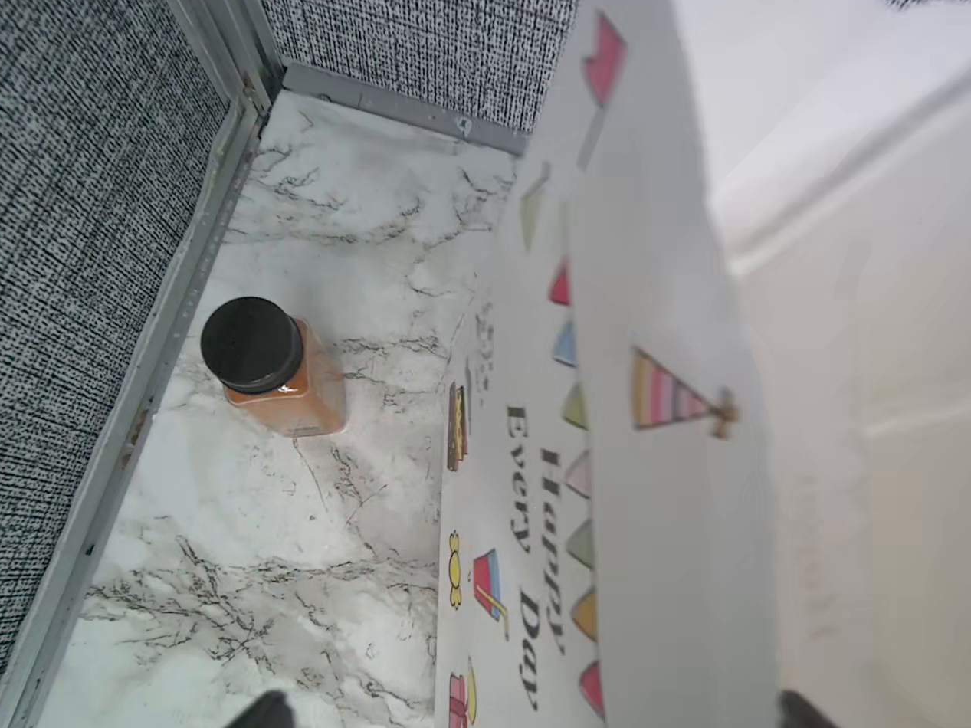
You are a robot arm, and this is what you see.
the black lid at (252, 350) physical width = 4.6 centimeters.
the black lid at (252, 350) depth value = 24.3 centimeters.
